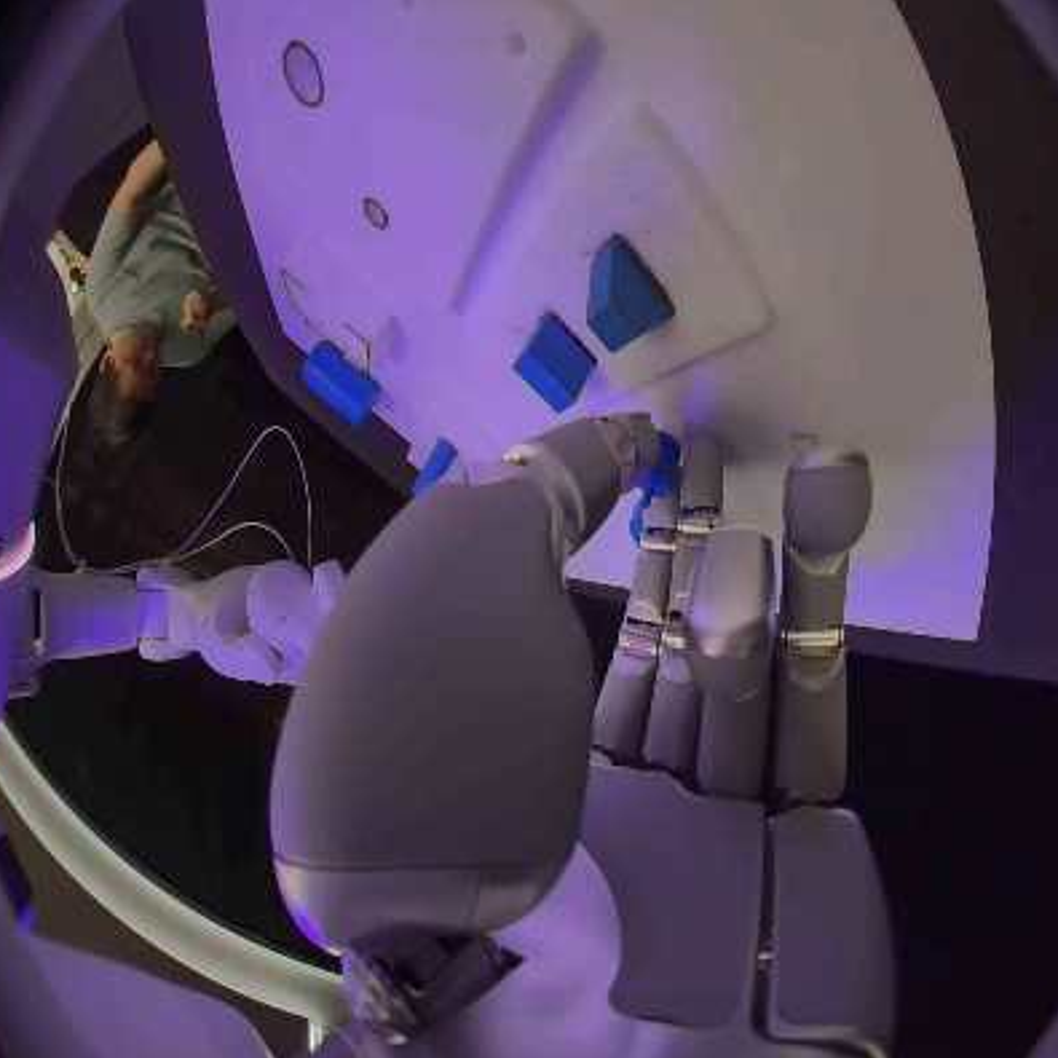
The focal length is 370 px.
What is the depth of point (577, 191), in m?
0.074
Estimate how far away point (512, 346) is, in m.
0.139
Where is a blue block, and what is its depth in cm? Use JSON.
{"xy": [625, 298], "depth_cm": 7.9}
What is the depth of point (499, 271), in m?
0.114
